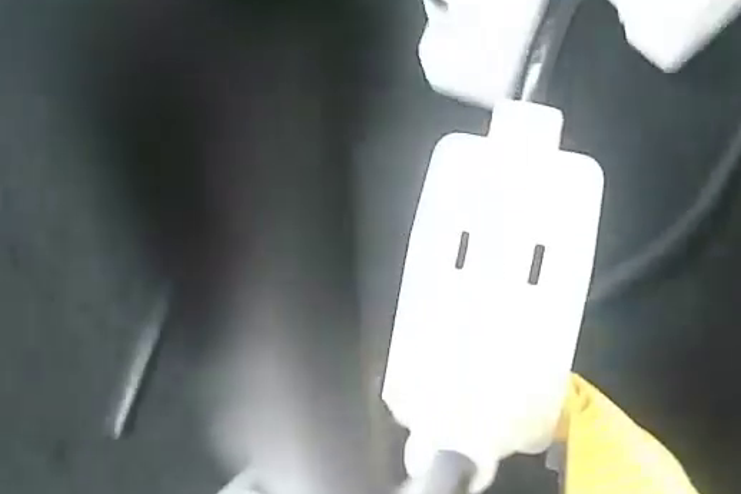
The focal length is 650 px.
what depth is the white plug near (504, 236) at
About 11.2 centimetres.
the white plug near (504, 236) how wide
roughly 3.1 centimetres
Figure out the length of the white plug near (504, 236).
About 6.2 centimetres.
